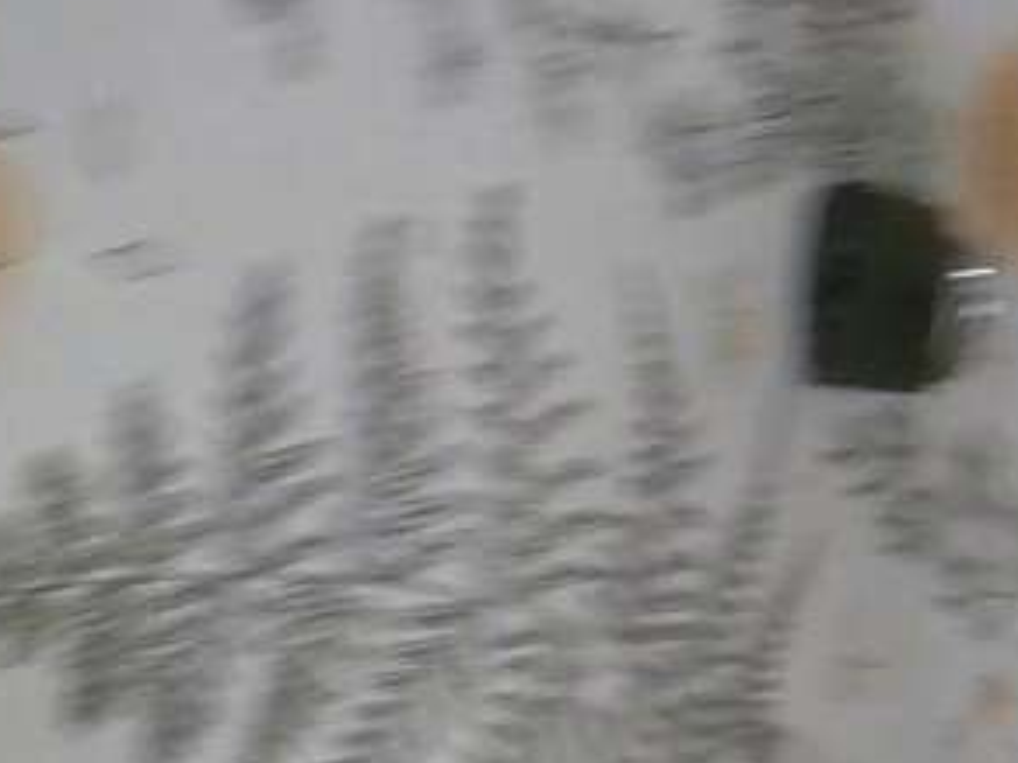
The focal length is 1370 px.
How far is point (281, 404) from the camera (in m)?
0.155
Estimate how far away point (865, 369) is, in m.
0.214
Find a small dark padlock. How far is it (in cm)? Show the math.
Location: (897, 292)
Edges: (900, 391), (906, 198)
Size in pixels = sqrt((906 - 900)**2 + (391 - 198)**2) = 193 px
Physical size ~ 3.0 cm
Depth = focal length * physical size / size in pixels = 1370 * 3.0 / 193 = 21.3 cm
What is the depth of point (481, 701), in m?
0.184
